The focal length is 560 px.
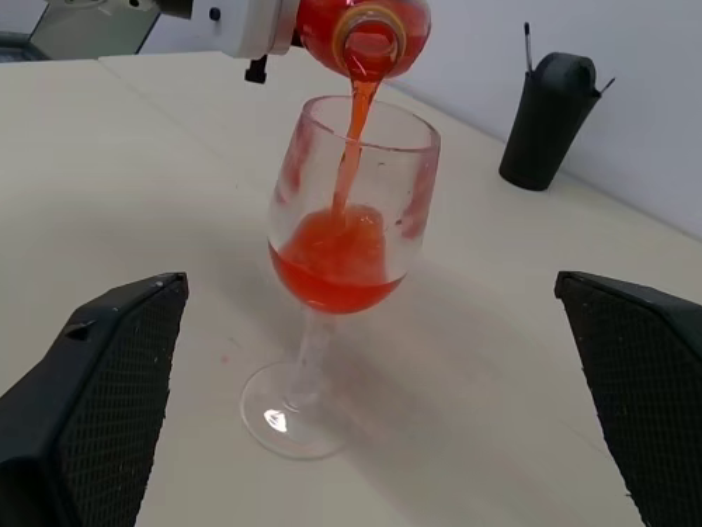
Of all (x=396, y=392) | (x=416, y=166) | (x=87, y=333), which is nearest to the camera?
(x=87, y=333)

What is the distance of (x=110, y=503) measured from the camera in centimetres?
6.9

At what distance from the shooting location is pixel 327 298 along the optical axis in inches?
9.92

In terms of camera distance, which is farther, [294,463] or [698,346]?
[294,463]

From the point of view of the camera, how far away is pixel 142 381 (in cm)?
8.0

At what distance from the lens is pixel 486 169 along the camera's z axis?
65.0 cm

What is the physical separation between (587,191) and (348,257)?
0.513 meters

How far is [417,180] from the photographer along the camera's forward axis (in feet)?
0.771

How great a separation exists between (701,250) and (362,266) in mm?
512

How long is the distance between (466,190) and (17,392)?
0.562 metres

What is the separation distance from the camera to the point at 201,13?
0.775 ft

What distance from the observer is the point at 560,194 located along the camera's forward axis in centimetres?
63.9

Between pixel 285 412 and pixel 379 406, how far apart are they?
55 mm

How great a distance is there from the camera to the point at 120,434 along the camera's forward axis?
0.237 ft

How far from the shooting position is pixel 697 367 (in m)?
0.071

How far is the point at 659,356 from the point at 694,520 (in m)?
0.020

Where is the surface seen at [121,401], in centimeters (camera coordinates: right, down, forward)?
(-3.0, 1.8, 7.3)

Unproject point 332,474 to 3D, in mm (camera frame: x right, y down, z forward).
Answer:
(-10, 105, 282)

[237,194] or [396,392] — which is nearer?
[396,392]

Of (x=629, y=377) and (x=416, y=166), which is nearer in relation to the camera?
(x=629, y=377)

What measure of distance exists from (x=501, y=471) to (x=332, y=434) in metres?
0.092

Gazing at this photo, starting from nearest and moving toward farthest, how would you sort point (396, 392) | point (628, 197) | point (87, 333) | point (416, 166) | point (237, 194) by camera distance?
point (87, 333) < point (416, 166) < point (396, 392) < point (237, 194) < point (628, 197)

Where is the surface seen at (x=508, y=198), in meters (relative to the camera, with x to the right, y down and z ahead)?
(0.168, -0.070, 0.599)
